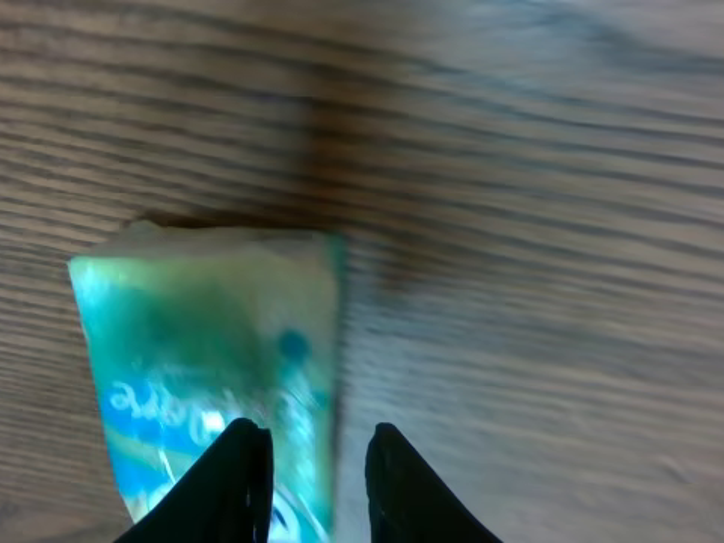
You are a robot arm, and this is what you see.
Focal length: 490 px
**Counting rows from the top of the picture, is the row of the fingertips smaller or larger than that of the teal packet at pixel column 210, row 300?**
The row number is larger for the fingertips.

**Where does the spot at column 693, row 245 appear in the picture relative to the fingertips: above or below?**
In the picture, the spot at column 693, row 245 is above the fingertips.

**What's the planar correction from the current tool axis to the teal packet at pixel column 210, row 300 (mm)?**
You'd go 20 mm left and 23 mm up.

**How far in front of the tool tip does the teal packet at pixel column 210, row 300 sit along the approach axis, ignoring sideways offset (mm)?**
Roughly 17 mm ahead of the tips.

